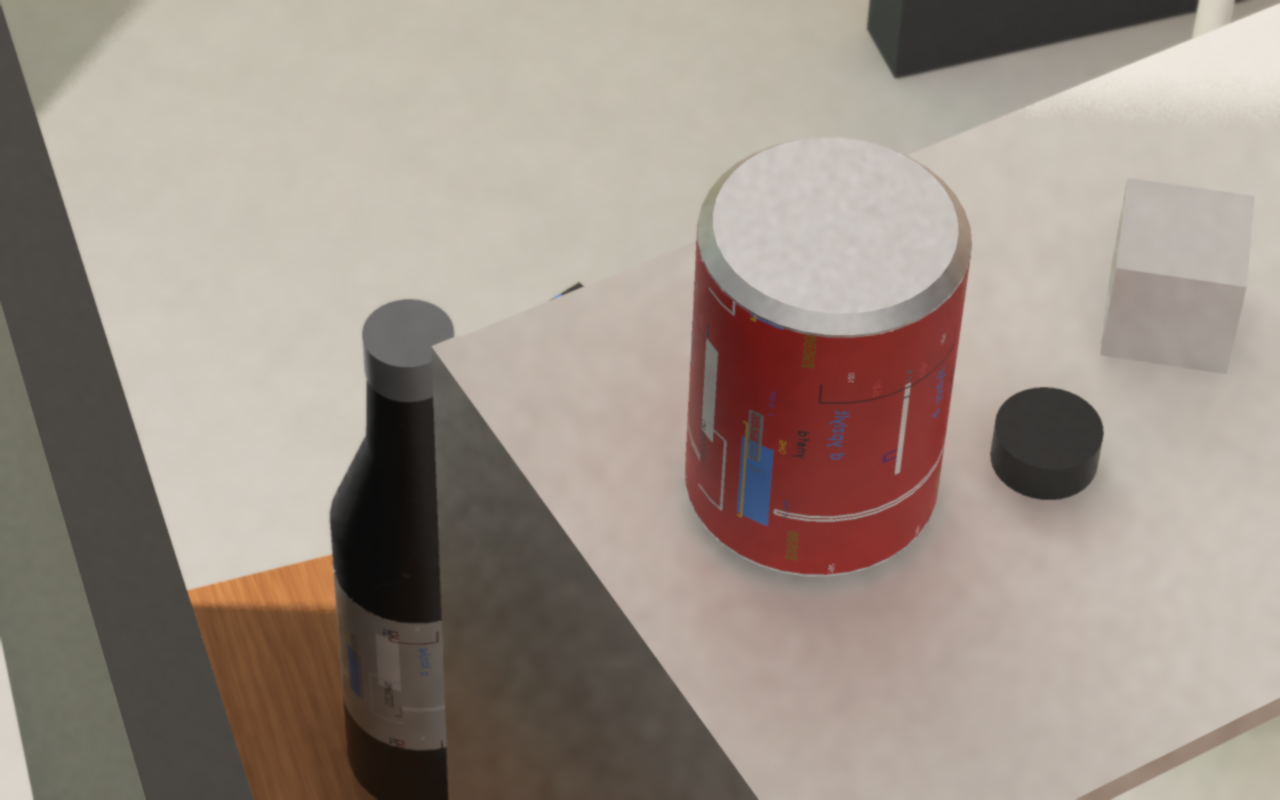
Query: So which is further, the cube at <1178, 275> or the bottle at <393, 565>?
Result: the bottle
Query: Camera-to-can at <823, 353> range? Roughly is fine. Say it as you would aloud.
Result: eighty-eight centimetres
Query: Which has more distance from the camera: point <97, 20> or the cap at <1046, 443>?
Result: point <97, 20>
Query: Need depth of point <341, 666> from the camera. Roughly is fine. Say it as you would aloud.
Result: one hundred twenty centimetres
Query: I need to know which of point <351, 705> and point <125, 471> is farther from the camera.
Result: point <351, 705>
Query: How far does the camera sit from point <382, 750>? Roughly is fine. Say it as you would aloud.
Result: one hundred twenty-one centimetres
